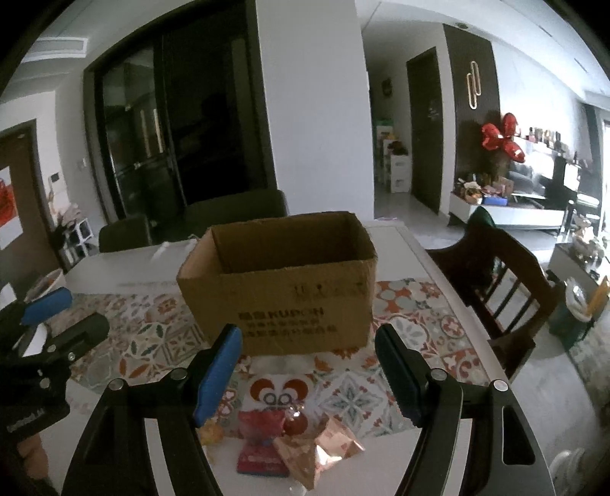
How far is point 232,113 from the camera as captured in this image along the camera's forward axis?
125.5 cm

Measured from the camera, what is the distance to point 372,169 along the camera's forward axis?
1.318 meters

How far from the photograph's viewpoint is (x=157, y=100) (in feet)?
3.583

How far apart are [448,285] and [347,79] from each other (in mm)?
1248

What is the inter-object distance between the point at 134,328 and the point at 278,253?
0.348 metres

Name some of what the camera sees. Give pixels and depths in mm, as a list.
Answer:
- wooden chair (496, 282): 433 mm
- red flat pack (261, 460): 177 mm

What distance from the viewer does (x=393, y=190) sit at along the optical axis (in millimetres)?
3294

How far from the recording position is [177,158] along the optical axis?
53.49 inches

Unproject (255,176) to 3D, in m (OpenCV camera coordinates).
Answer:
(-0.353, -0.573, 1.466)

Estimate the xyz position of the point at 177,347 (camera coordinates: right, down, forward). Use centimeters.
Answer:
(-22.2, 14.4, 33.6)

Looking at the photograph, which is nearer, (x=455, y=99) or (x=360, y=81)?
(x=360, y=81)

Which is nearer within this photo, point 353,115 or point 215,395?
point 215,395

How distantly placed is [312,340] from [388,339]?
8.39 inches

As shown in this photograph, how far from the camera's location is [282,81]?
1.024 meters

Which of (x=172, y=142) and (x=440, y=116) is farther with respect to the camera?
(x=440, y=116)

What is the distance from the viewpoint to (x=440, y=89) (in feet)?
5.785

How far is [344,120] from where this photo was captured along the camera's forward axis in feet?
3.800

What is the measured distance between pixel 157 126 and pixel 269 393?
1.786 metres
